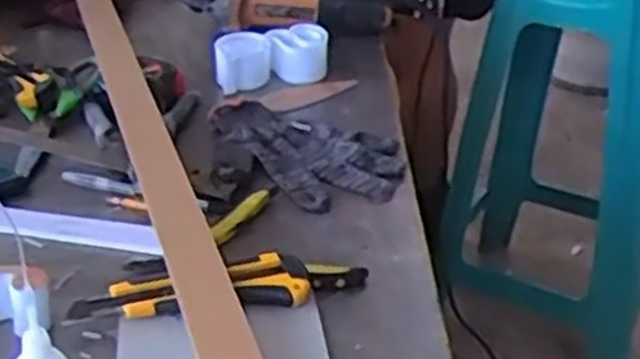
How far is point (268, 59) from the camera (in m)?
0.98
